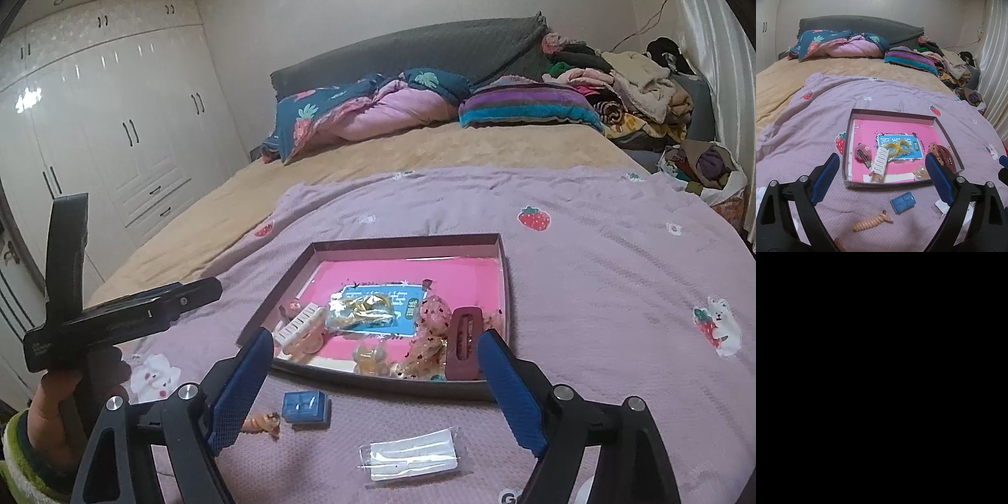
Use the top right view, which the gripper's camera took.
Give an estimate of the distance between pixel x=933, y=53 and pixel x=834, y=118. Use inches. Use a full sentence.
The straight-line distance between pixel x=933, y=53 and pixel x=834, y=118 is 67.3 in.
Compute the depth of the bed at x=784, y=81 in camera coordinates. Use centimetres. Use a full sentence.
The bed at x=784, y=81 lies at roughly 52.9 cm from the camera.
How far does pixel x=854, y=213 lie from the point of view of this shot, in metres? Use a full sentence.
Looking through the camera, pixel x=854, y=213 is about 0.179 m away.
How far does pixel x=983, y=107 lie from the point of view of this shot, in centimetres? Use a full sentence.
Relative to the camera, pixel x=983, y=107 sits at a depth of 118.4 cm.
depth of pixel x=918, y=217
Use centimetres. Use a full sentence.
Looking through the camera, pixel x=918, y=217 is about 18.7 cm away.
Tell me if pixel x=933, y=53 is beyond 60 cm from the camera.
Yes.
